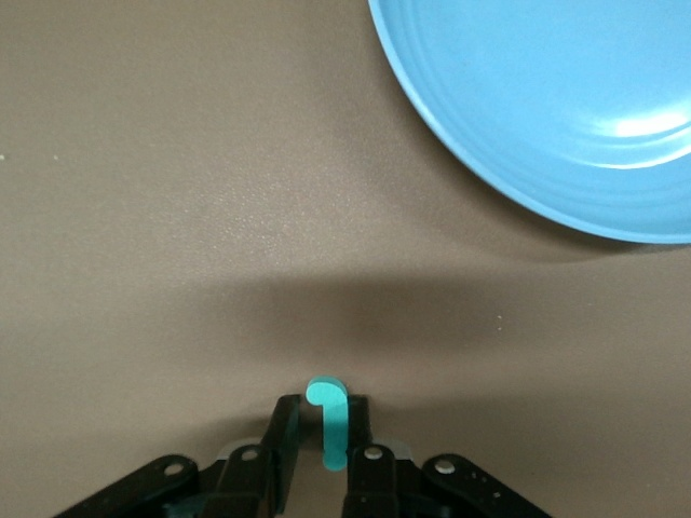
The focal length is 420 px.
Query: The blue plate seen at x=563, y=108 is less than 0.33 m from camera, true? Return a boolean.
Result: True
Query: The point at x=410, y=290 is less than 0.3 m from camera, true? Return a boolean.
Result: True
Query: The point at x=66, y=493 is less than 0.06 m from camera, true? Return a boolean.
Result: False
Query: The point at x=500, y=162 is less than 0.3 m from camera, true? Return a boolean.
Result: True
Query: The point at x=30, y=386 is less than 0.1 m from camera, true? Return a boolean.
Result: False
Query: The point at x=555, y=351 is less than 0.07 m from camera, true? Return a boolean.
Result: False
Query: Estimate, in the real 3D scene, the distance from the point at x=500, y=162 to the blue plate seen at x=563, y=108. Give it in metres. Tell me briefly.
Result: The distance is about 0.040 m.
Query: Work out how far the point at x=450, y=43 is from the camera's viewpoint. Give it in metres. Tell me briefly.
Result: That's 0.153 m.
